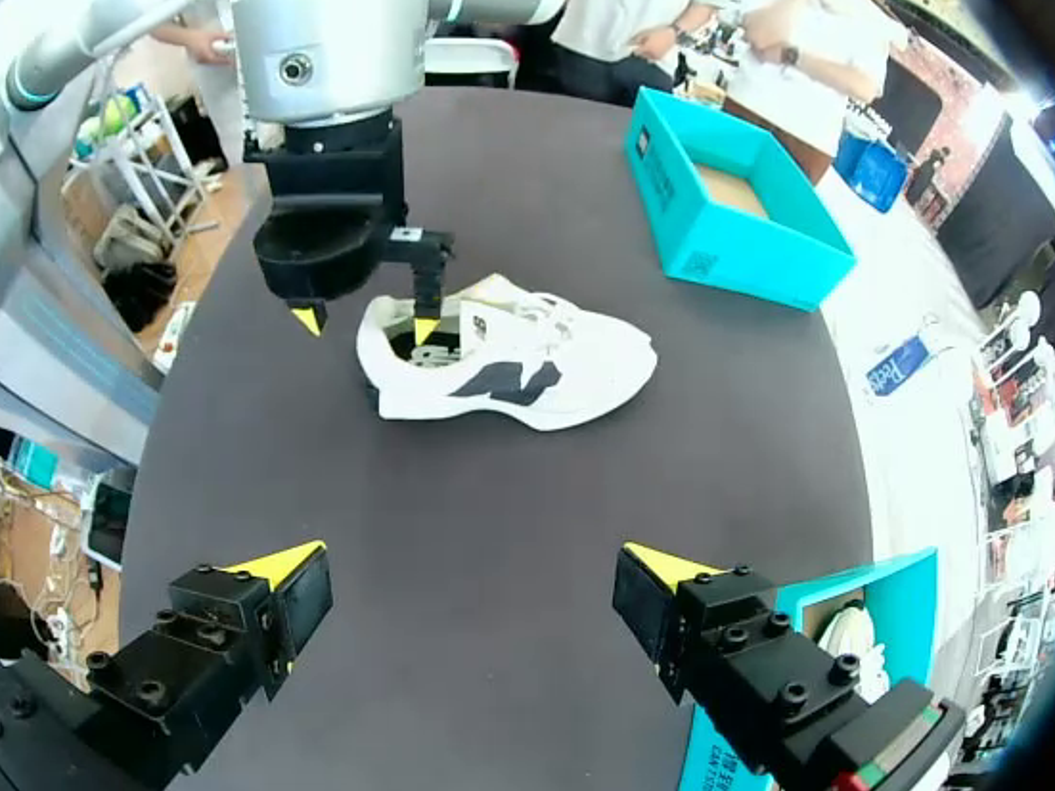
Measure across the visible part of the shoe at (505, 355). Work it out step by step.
Physical size ≈ 11.8 cm
Edges: (501, 411), (511, 283)
Size in the image = sqrt((511 - 501)^2 + (411 - 283)^2) = 128 px
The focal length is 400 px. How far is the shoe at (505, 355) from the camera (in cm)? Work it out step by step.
Depth = focal length * physical size / size in the image = 400 * 11.8 / 128 = 36.9 cm
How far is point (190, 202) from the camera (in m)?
1.645
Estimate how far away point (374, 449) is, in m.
0.384
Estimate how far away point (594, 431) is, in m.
0.396
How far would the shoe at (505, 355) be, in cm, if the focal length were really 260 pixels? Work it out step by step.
Depth = focal length * physical size / size in the image = 260 * 11.8 / 128 = 24.0 cm
